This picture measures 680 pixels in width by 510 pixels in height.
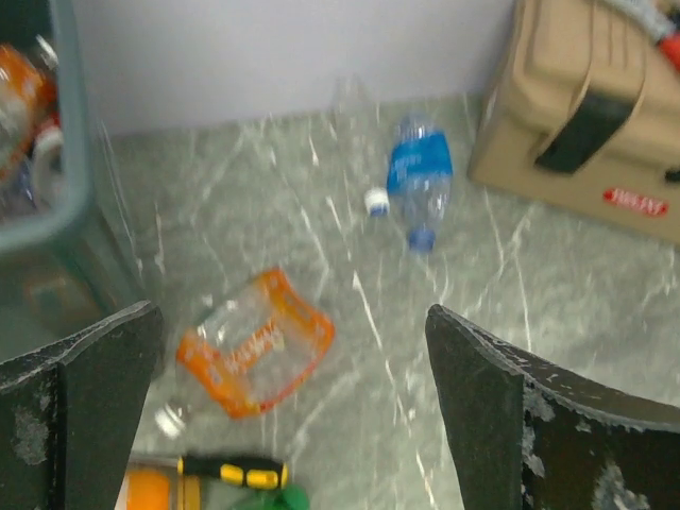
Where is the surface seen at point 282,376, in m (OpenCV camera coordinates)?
(-0.058, 0.121, 0.452)

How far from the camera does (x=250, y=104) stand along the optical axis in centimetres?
64.9

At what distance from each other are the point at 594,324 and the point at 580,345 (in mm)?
38

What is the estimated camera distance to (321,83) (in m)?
0.656

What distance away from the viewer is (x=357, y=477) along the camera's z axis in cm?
46.0

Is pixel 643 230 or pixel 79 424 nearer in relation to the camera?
pixel 79 424

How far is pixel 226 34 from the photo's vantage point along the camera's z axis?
54.9 centimetres

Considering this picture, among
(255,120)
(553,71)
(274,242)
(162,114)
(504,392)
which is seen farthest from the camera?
(255,120)

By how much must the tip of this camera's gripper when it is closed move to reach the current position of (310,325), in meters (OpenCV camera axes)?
(-0.015, 0.054, 0.320)

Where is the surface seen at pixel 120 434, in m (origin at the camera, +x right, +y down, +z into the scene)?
(-0.057, 0.047, 0.115)

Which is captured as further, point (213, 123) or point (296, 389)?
point (213, 123)

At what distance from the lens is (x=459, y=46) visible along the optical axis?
2.206 ft

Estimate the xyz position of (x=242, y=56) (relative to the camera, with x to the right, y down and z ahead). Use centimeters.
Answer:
(-12.6, -25.5, 58.2)

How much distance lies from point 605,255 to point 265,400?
1.621ft

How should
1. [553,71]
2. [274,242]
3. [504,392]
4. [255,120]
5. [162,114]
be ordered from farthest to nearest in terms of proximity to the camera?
[255,120] → [162,114] → [274,242] → [553,71] → [504,392]

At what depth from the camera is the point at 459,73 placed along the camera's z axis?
0.719 meters

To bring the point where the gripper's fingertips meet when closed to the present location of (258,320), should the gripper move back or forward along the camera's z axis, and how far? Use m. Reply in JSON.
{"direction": "forward", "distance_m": 0.324}

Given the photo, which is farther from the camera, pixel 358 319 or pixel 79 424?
pixel 358 319

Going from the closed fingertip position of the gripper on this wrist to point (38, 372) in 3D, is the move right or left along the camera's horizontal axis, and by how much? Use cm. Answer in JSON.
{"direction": "left", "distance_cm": 4.2}

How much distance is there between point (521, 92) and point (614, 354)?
0.331 metres

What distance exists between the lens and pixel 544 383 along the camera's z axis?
0.280 feet

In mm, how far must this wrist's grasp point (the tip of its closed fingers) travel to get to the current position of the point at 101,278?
138

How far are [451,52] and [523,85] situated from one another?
21.7 cm

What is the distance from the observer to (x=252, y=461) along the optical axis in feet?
1.413

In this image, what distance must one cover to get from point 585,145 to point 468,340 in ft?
1.614

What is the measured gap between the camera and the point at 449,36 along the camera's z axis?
65.3 cm

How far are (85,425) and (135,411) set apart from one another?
0.098 feet
